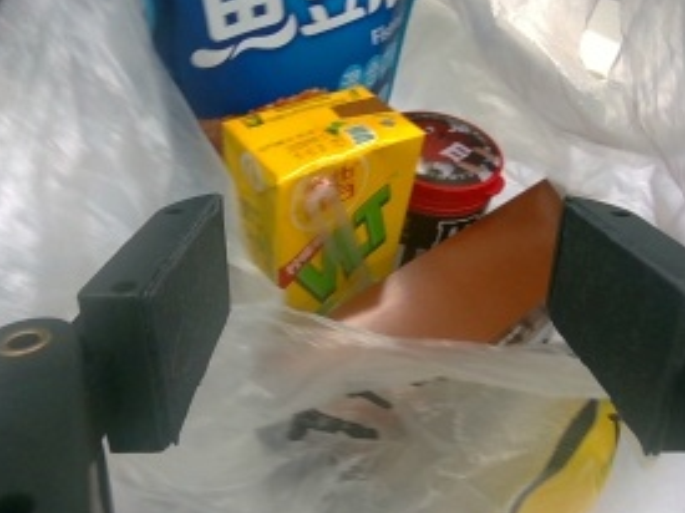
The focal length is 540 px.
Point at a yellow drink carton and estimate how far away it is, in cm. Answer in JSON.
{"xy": [322, 153], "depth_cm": 18.3}
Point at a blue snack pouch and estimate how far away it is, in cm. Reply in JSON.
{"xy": [277, 23], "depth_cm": 19.7}
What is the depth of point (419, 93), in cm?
32.2
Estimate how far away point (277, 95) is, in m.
0.21
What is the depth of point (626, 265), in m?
0.09
